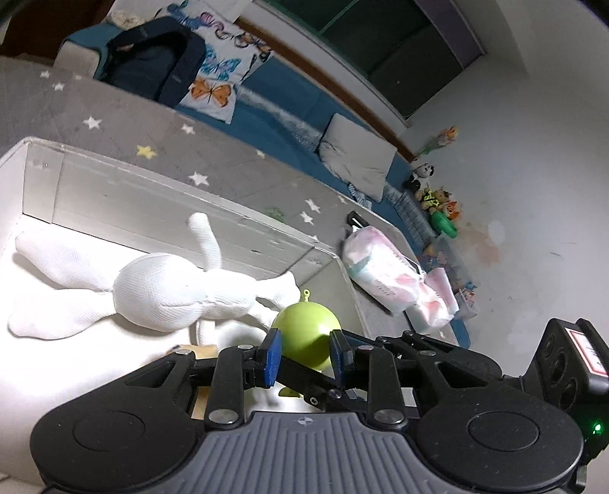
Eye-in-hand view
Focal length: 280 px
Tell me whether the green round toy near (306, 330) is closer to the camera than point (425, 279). Yes.
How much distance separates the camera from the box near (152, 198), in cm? Roughly 16.5 centimeters.
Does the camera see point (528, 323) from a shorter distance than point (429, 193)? Yes.
